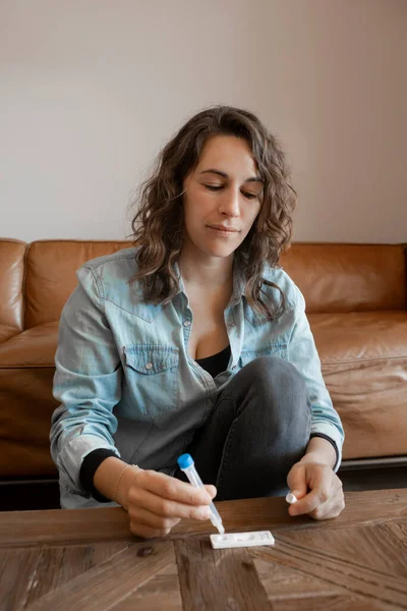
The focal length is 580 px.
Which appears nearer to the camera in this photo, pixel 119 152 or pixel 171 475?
pixel 171 475

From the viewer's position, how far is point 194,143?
1050 millimetres

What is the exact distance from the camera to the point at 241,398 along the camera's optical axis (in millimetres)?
985

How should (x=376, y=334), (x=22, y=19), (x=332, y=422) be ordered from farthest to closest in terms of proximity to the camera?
(x=22, y=19) → (x=376, y=334) → (x=332, y=422)

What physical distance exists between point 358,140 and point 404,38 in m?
0.48

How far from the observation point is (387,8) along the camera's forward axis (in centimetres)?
256

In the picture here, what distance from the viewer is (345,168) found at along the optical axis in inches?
104

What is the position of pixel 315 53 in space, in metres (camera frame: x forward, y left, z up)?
(2.55, -0.49, 1.10)

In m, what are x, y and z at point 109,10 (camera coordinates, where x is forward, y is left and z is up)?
(2.38, 0.39, 1.21)

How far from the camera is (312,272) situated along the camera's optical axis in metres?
2.30

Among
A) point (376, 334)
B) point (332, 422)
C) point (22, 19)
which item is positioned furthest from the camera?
point (22, 19)

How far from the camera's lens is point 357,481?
69.1 inches

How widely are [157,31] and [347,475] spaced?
189 cm

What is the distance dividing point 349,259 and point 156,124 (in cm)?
99

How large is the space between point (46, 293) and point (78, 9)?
1194mm

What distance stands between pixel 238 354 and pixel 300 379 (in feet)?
0.47

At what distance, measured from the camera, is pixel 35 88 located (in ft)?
7.82

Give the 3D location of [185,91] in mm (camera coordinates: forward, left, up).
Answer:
(2477, 76, 913)

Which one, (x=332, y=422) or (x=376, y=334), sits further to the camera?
(x=376, y=334)

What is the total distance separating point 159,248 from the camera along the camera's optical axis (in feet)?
3.49

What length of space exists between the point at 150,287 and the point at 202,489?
1.58 feet

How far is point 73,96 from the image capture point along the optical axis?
2408 millimetres

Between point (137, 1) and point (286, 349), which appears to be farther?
point (137, 1)
